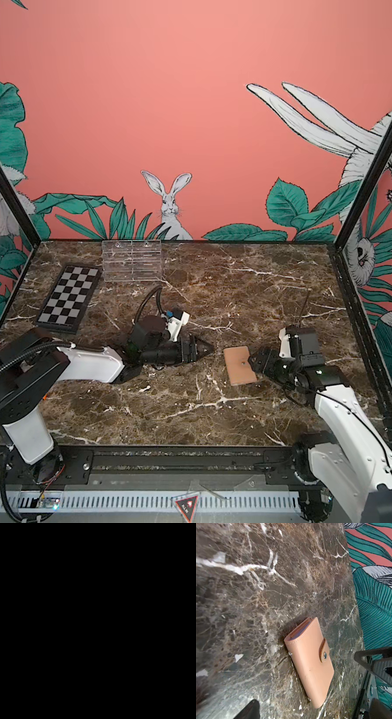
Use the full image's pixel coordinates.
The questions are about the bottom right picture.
Prompt: Looking at this frame, how far are the fingertips from the holder at (310, 662)?
Response: Looks like 8.7 cm.

